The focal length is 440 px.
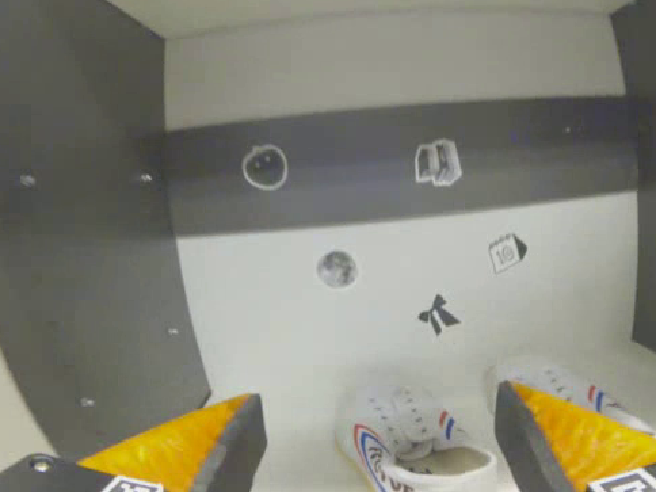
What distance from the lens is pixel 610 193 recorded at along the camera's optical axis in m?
0.384

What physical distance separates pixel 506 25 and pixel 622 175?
0.726 feet

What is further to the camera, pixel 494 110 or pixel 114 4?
pixel 494 110

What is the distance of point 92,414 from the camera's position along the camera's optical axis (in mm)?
244

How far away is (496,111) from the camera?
1.221 ft

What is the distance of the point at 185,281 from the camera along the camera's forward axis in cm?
42.9

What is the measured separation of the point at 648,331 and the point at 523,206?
0.768 feet

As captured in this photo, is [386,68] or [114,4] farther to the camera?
[386,68]

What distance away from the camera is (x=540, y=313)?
0.420 metres

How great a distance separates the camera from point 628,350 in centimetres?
40.1

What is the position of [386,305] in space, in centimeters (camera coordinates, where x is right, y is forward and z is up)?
(5.7, 42.5, -6.8)

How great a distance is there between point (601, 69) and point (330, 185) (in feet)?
1.051

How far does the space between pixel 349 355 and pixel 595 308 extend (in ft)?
0.916

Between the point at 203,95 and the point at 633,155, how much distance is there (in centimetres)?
45.6

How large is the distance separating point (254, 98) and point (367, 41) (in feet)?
0.409

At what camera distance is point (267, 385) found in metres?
0.445

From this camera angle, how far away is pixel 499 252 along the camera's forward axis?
407mm

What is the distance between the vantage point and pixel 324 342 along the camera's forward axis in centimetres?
43.7

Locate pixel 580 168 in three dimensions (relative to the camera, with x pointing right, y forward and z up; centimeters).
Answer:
(25.7, 38.0, 8.3)

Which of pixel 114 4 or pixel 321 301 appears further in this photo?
pixel 321 301

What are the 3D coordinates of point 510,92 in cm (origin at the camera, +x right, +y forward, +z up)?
(17.6, 36.6, 16.5)
